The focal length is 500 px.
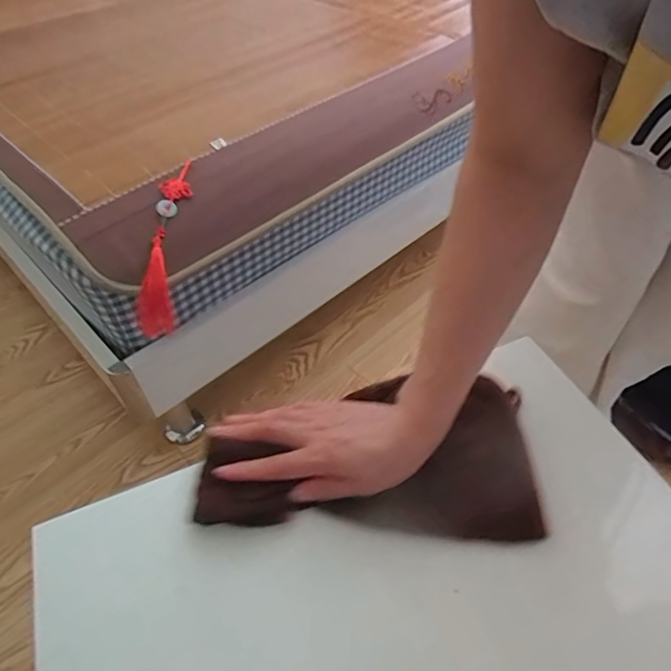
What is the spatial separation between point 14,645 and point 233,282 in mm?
648

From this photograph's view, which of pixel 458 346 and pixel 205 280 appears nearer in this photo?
pixel 458 346

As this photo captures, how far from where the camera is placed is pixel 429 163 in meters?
1.036

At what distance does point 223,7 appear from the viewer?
1.241 meters

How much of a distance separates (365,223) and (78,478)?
731 millimetres

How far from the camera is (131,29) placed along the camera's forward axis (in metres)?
1.135

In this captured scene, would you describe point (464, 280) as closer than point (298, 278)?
Yes

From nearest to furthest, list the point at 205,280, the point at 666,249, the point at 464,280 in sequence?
the point at 464,280 < the point at 666,249 < the point at 205,280

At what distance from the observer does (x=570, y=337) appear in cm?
60.5

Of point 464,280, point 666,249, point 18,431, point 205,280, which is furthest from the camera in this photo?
point 18,431

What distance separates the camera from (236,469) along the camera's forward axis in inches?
16.25

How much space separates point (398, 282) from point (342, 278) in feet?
1.003

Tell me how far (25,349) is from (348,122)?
2.826 ft

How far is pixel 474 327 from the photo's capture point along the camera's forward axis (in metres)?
0.396

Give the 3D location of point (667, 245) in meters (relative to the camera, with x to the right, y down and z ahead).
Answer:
(0.358, -0.097, 0.538)

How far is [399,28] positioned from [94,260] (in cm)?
94.6

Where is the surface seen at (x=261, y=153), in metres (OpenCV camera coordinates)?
(-0.113, -0.278, 0.765)

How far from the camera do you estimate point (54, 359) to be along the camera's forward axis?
3.625 feet

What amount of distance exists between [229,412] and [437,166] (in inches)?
26.67

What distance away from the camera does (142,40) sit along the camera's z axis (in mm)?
1075

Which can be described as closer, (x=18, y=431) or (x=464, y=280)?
(x=464, y=280)

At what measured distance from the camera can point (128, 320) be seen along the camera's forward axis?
0.715 metres

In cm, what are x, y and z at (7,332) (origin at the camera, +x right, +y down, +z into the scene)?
(-75.7, -0.7, 115.3)
